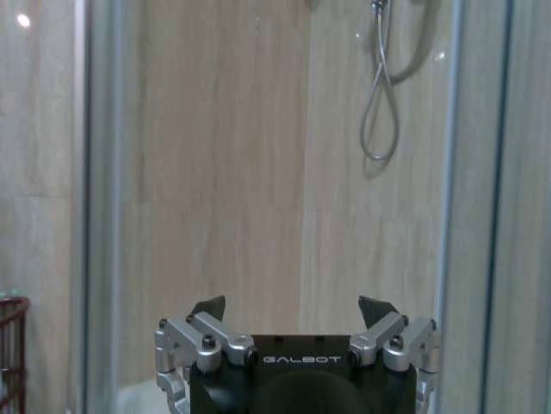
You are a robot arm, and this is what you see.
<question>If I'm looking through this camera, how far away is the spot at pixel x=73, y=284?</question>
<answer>766 millimetres.</answer>
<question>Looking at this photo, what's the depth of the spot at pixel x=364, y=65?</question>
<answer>It's roughly 1024 millimetres from the lens.</answer>
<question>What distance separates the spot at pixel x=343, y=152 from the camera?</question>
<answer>The spot at pixel x=343, y=152 sits about 1070 millimetres away.</answer>
